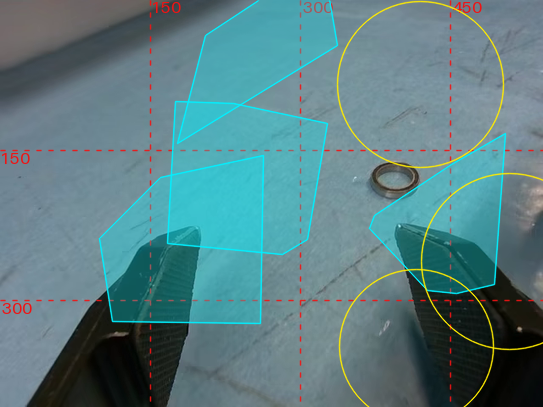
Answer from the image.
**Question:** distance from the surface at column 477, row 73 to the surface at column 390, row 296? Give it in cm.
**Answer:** 16.1 centimeters.

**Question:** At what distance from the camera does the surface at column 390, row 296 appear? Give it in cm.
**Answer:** 11.6 centimeters.

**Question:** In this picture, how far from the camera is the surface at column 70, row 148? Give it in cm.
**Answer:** 23.2 centimeters.

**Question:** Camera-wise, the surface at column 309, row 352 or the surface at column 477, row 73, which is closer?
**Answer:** The surface at column 309, row 352.

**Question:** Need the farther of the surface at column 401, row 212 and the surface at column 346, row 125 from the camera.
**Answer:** The surface at column 346, row 125.

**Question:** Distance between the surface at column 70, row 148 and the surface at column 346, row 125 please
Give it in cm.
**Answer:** 18.9 centimeters.

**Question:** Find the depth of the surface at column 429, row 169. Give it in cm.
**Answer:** 15.2 centimeters.

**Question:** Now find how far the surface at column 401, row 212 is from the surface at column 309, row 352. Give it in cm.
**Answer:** 6.9 centimeters.

